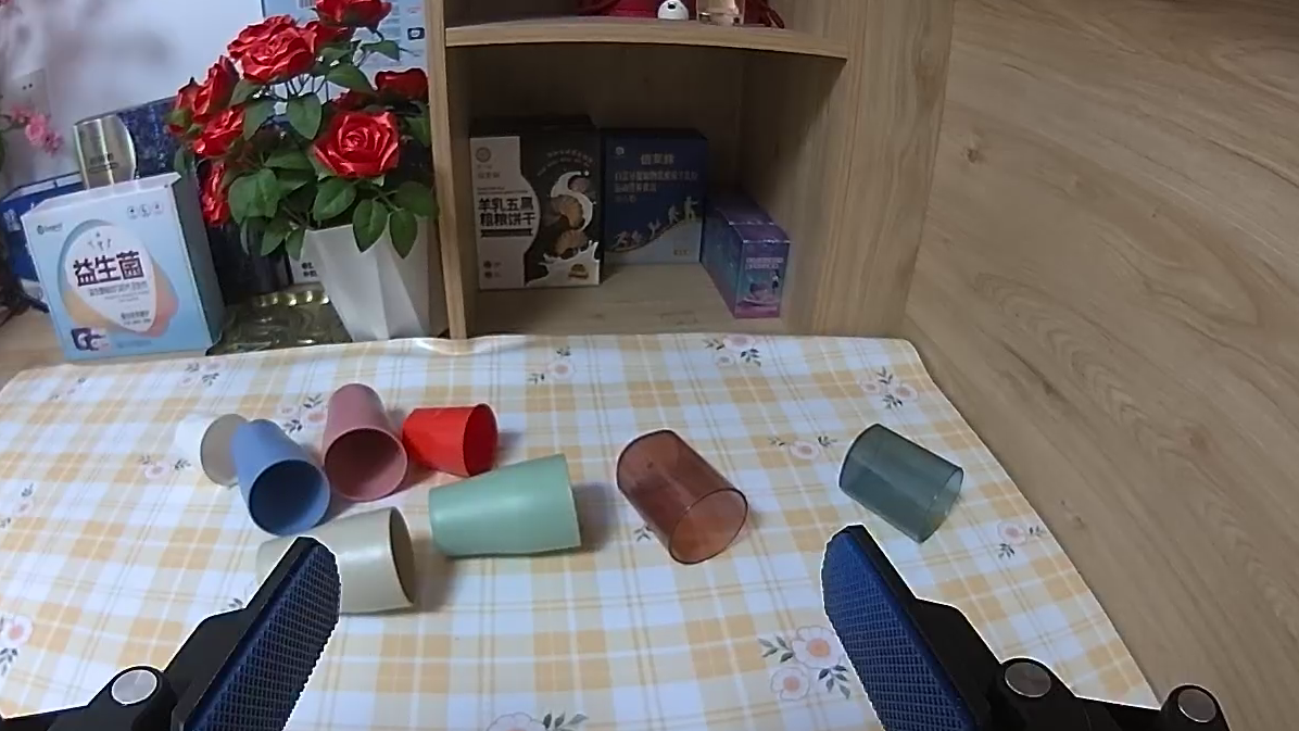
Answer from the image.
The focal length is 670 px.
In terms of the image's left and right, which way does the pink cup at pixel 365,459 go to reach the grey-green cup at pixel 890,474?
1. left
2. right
2
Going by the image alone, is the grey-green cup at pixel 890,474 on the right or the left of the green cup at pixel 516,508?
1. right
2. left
1
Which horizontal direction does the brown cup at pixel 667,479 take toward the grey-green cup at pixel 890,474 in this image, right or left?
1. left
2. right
2
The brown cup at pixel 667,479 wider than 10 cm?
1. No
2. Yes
1
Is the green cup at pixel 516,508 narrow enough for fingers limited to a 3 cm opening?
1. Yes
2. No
2
